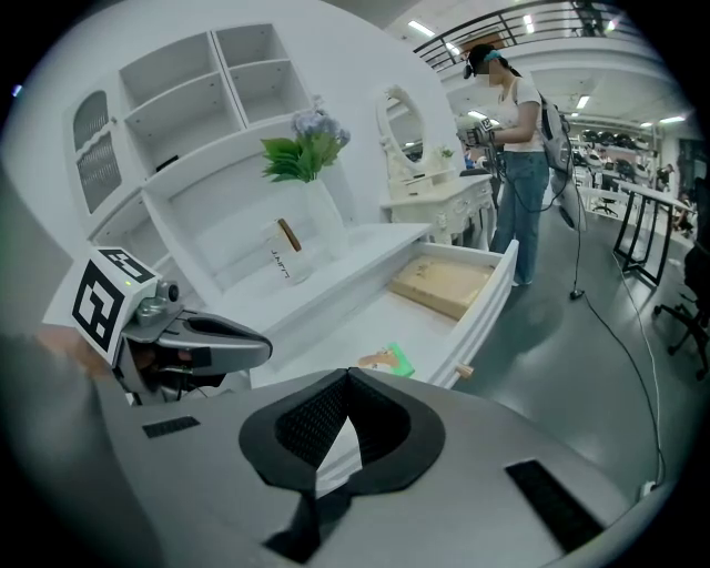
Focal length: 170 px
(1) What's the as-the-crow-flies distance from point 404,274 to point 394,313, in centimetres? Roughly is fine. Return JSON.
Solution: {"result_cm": 11}
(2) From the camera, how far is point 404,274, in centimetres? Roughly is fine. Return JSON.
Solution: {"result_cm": 44}
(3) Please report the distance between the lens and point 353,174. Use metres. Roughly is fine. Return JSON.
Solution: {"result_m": 0.90}
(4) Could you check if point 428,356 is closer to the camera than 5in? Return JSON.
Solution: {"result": false}
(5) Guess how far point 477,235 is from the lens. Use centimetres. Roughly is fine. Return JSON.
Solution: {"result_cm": 179}
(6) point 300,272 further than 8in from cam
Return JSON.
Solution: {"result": true}
